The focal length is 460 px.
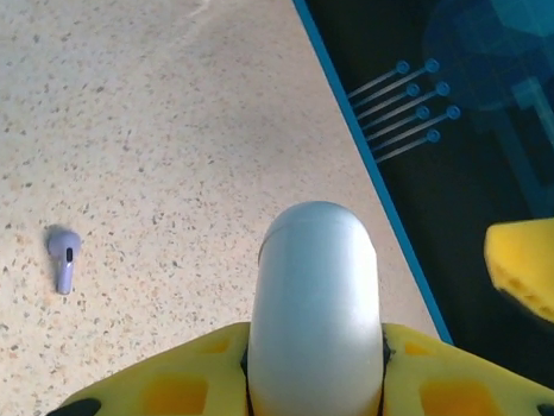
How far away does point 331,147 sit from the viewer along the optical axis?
0.577 metres

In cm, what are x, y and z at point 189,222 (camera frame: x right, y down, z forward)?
(-6.2, 1.0, 34.0)

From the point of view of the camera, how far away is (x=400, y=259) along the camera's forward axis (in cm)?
61.9

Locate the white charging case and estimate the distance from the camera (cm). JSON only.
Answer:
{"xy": [314, 313], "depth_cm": 6.6}

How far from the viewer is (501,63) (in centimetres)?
58.8

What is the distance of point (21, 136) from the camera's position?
263 millimetres

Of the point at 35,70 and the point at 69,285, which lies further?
the point at 35,70

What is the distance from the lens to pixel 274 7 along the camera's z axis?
59.3 cm

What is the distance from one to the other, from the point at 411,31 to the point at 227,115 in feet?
1.201

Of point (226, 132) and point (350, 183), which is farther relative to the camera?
point (350, 183)

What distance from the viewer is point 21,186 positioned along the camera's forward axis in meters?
0.254

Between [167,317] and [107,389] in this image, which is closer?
[107,389]

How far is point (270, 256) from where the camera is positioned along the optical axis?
0.256 feet

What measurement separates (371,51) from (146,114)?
1.456ft

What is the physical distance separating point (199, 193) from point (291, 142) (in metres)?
0.172

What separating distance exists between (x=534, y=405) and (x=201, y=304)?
278mm

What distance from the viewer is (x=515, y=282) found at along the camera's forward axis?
0.708ft

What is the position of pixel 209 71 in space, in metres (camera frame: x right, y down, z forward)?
(-0.062, -0.126, 0.427)
